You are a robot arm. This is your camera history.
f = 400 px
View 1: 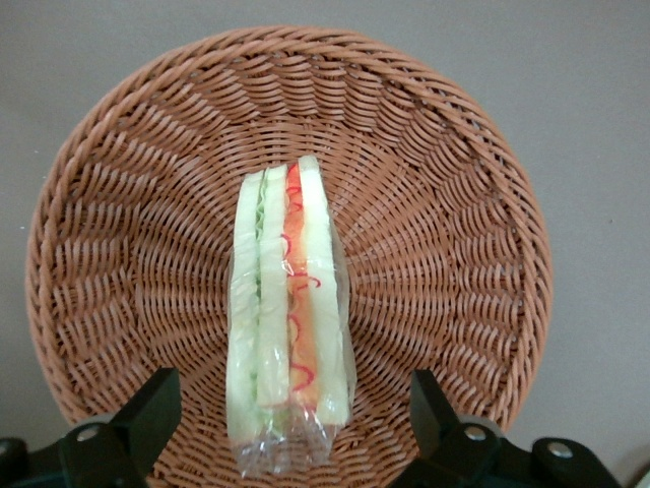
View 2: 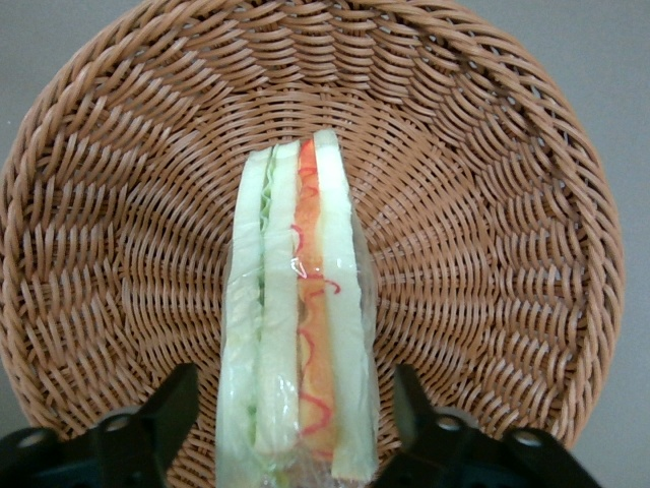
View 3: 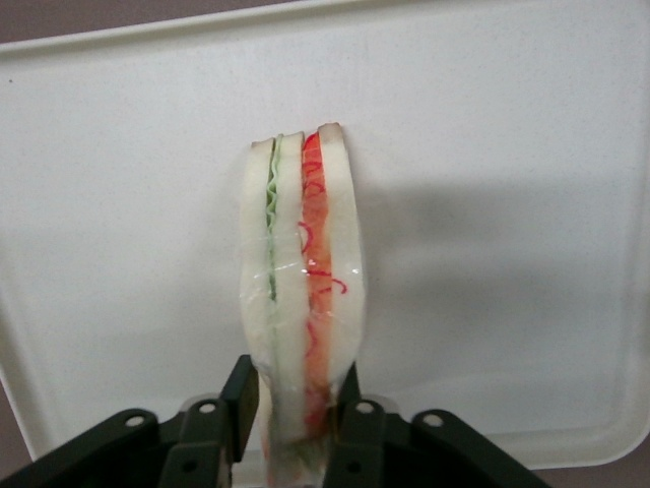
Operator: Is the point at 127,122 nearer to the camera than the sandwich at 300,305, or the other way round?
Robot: sandwich at 300,305
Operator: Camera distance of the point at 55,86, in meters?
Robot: 0.196
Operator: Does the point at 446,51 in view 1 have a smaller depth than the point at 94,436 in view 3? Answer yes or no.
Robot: no
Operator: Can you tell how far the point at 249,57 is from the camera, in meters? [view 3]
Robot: 0.190
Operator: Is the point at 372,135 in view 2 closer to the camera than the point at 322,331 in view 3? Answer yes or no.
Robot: no
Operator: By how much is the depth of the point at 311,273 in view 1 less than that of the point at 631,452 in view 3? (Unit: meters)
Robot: 0.065
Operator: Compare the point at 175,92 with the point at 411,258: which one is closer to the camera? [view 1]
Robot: point at 175,92
